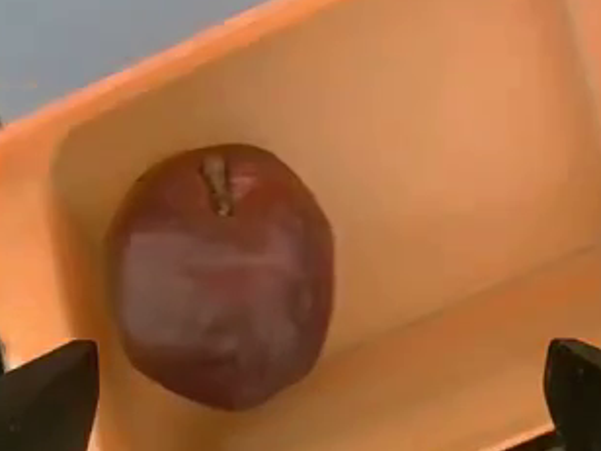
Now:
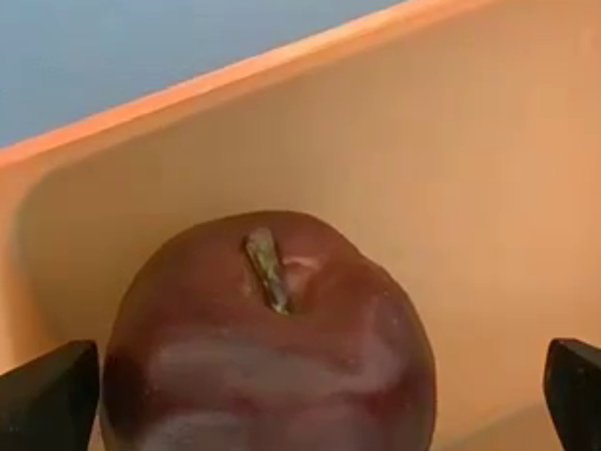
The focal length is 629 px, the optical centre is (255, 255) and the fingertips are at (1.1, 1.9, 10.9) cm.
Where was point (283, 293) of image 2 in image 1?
[227, 202]
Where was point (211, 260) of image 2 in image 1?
[176, 181]
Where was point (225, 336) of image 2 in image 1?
[183, 232]
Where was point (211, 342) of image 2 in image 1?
[173, 236]
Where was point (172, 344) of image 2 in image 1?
[145, 238]
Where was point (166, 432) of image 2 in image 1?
[143, 295]
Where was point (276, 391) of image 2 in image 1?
[216, 265]
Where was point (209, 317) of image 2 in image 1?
[172, 220]
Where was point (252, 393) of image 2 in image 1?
[201, 267]
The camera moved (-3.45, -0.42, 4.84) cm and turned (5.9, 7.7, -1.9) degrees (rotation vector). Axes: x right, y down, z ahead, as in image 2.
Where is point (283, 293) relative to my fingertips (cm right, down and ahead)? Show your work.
Same point in image 1: (227, 202)
Lens distortion: small
Without the rotation = (227, 202) rotated by (-5.9, -7.7, 1.9) degrees = (142, 264)
Shift in x = 142 - 283 = -141 px
Pixels from centre = 142 - 255 = -113 px
Depth = (focal length × move right - pixels from centre × move ahead) / shift = (629 × (-3.45) - (-113) × 4.84) / (-141) = (-2170.05 - (-546.92)) / (-141) = -1623.13 / (-141) = 11.5 cm
Right of the camera = (x - centre x) × depth / focal length = (283 - 255) × 11.5 / 629 = 0.5 cm
Down from the camera = (y - centre y) × depth / focal length = (293 - 255) × 11.5 / 629 = 0.7 cm
Offset = (right, down, depth) - fingertips = (0.5, 0.7, 11.5) - (1.1, 1.9, 10.9) = (-0.6, -1.2, 0.6) cm
Between the fingers? maybe
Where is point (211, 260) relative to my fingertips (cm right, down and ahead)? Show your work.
Same point in image 1: (176, 181)
Lens distortion: small
Without the rotation = (176, 181) rotated by (-5.9, -7.7, 1.9) degrees = (90, 241)
Shift in x = 90 - 211 = -121 px
Pixels from centre = 90 - 255 = -165 px
Depth = (focal length × move right - pixels from centre × move ahead) / shift = (629 × (-3.45) - (-165) × 4.84) / (-121) = (-2170.05 - (-798.6)) / (-121) = -1371.45 / (-121) = 11.3 cm
Right of the camera = (x - centre x) × depth / focal length = (211 - 255) × 11.3 / 629 = -0.8 cm
Down from the camera = (y - centre y) × depth / focal length = (260 - 255) × 11.3 / 629 = 0.1 cm
Offset = (right, down, depth) - fingertips = (-0.8, 0.1, 11.3) - (1.1, 1.9, 10.9) = (-1.9, -1.8, 0.4) cm
Between the fingers? maybe
